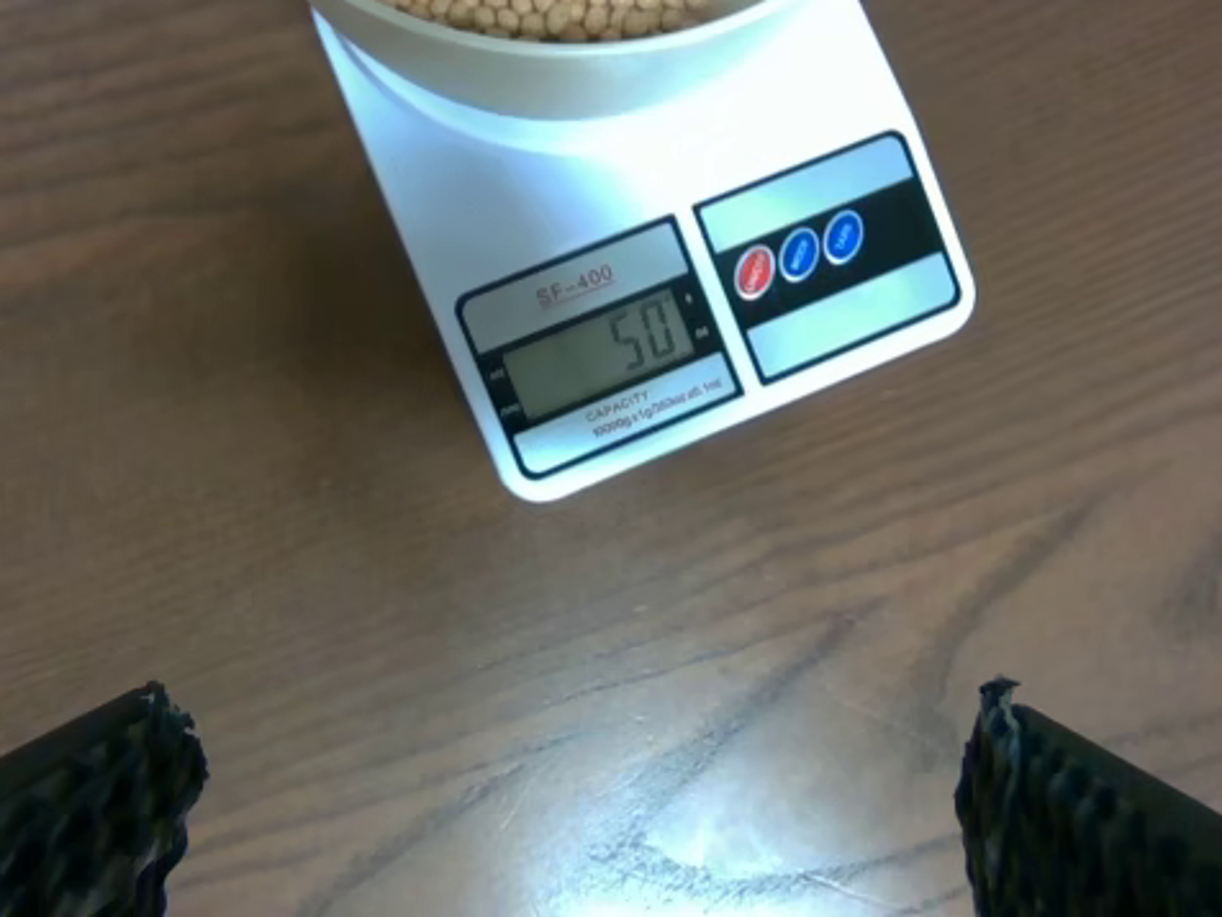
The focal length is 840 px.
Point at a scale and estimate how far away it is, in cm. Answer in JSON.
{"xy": [686, 258], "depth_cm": 23.6}
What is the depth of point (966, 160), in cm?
26.4
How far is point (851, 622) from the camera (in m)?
0.25
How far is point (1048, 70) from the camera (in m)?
0.27
